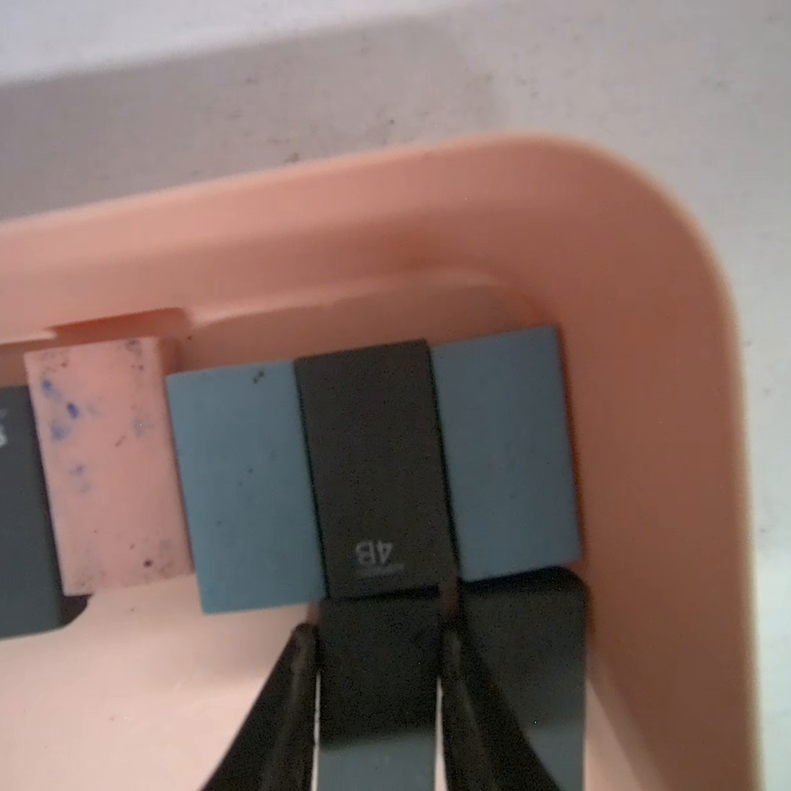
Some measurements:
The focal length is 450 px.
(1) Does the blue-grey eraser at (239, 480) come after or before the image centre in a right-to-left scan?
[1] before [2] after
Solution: 2
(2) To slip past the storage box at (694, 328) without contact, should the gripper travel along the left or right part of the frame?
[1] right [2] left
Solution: 2
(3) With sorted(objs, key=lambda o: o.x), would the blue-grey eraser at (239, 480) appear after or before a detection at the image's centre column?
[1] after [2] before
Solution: 2
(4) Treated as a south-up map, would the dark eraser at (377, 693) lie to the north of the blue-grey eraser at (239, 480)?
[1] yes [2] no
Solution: 1
